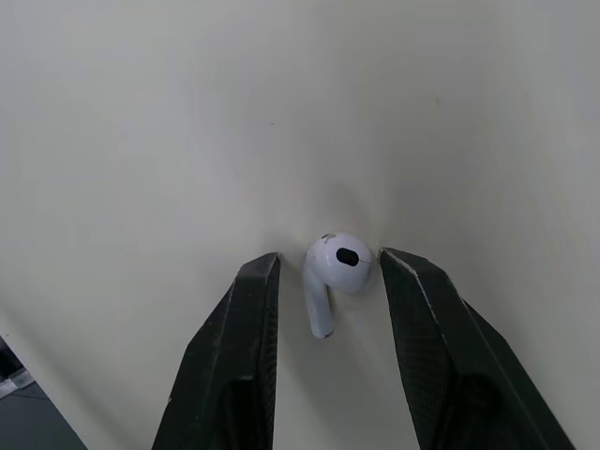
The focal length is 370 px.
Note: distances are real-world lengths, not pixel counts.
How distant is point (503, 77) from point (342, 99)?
3.9 centimetres

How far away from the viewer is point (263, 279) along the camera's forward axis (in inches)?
3.03

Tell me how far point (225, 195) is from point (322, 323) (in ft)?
0.15

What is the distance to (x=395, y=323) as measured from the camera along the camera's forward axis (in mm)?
84

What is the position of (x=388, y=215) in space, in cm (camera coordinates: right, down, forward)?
(2.3, -0.3, 9.5)

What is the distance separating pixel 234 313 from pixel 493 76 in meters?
0.08

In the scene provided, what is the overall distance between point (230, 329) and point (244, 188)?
0.04m

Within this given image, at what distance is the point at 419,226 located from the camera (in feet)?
0.31

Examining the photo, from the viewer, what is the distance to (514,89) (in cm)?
8.8

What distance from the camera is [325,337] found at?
0.333 feet

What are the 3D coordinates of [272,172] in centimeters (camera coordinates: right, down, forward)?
(-0.8, -1.5, 9.9)

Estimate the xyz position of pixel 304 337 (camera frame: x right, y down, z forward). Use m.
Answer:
(0.001, 0.032, 0.105)

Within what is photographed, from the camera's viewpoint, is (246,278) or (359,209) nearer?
(246,278)

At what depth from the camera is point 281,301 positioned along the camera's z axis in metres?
0.10

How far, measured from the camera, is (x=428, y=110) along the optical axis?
9.1 cm

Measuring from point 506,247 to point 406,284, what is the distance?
1.45 inches

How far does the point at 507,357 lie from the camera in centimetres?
6.3

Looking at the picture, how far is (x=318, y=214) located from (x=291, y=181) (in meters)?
0.01

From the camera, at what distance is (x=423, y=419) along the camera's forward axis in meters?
0.07
